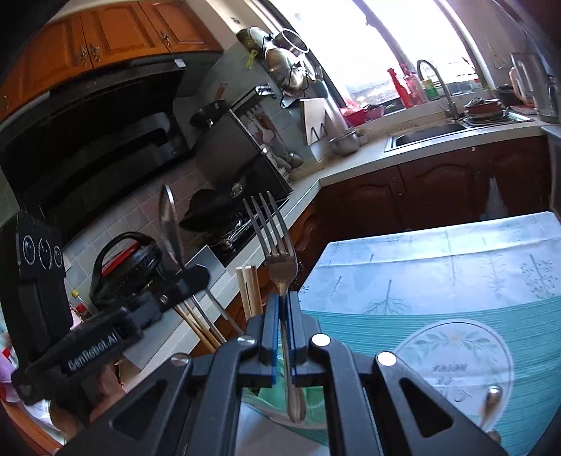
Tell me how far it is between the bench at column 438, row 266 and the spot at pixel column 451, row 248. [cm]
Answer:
~5.9 cm
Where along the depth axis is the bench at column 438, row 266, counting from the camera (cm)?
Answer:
Looks like 32.6 cm.
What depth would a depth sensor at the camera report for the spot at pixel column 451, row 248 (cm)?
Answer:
Around 33.7 cm.
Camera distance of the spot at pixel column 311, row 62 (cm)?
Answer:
The camera is 103.6 cm from the spot at pixel column 311, row 62.
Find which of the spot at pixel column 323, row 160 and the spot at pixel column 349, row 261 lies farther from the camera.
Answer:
The spot at pixel column 323, row 160 is more distant.
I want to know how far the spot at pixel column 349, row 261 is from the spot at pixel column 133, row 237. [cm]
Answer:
Just about 57.7 cm.
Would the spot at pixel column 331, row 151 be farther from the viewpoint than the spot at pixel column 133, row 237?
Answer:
yes
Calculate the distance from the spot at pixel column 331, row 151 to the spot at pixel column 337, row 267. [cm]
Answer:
Somewhere around 84.9 cm.
